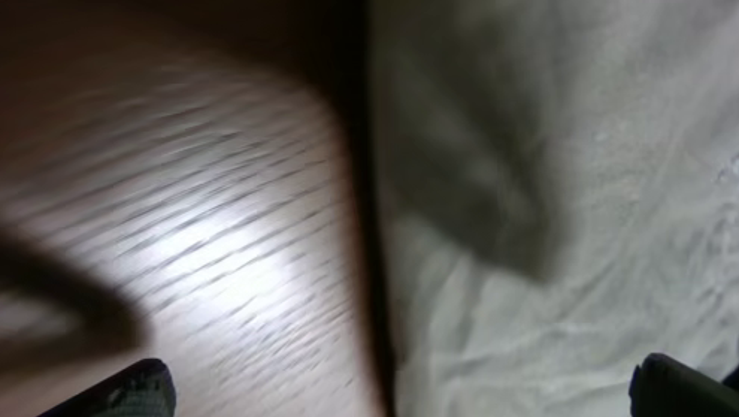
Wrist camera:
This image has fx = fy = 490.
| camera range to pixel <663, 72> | 6.1in. |
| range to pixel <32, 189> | 3.3in. |
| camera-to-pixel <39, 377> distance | 3.8in. |
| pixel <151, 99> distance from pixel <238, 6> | 0.9in. |
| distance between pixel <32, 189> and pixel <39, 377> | 1.5in. |
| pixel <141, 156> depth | 3.5in. |
